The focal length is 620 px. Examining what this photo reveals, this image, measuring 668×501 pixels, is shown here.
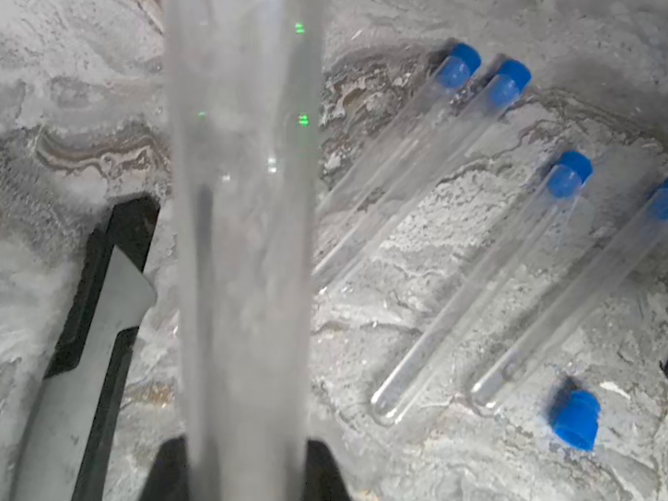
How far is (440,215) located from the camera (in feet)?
1.02

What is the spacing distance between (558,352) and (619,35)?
177 mm

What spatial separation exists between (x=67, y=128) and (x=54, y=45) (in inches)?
1.59

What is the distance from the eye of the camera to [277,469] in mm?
78

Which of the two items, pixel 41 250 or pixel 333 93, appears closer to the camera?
pixel 41 250

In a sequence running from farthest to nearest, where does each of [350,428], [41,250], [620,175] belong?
[620,175] > [350,428] > [41,250]

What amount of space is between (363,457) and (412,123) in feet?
0.48

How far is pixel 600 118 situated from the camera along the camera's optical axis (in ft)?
1.15

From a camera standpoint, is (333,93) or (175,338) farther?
(333,93)

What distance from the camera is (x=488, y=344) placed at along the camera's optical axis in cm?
30.7

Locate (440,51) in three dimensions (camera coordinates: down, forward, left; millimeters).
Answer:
(-102, 331, -56)

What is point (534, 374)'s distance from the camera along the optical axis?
311 millimetres

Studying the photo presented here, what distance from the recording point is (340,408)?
28.3 centimetres

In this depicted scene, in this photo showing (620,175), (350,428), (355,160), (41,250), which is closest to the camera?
(41,250)

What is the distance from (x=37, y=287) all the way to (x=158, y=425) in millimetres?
74

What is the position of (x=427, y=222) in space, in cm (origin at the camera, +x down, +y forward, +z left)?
(-1.5, 30.9, -4.3)

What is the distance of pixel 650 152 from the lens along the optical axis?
1.161 feet

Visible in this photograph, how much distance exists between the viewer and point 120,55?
27.9 cm

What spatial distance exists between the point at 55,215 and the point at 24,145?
0.112 ft

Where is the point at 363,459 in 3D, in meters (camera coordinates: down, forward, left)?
(0.079, 0.283, -0.010)

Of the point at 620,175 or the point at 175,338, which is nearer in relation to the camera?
the point at 175,338

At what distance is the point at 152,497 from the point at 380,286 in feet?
0.74

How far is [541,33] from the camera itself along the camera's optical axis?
0.35 metres
